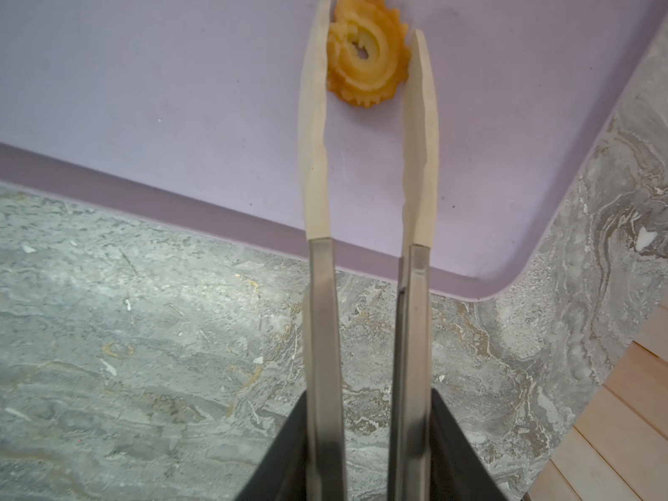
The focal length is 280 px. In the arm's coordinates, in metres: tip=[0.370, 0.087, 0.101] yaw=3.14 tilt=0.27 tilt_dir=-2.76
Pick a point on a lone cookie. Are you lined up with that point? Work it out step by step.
Lone cookie: pixel (367, 54)
Where the gripper would land: (346, 281)
Gap right in the image ≈ 0.010 m
Gap up in the image ≈ 0.110 m
Image right, in the arm's axes = (cos(yaw), sin(yaw)) = (cos(3.14), sin(3.14)) = (-1.000, 0.002)
Image up, in the arm's axes = (-sin(yaw), cos(yaw)) = (-0.002, -1.000)
Move = gap right · image right + gap up · image up = 0.010 · (-1.000, 0.002) + 0.110 · (-0.002, -1.000) = (-0.010, -0.110) m
Target = tip + move = (0.370, 0.087) + (-0.010, -0.110) = (0.360, -0.023) m
Distance to move = √((-0.010)² + (-0.110)²) = 0.110 m
Lined up (within 0.02 m)? 0.110 ≥ 0.02, so no
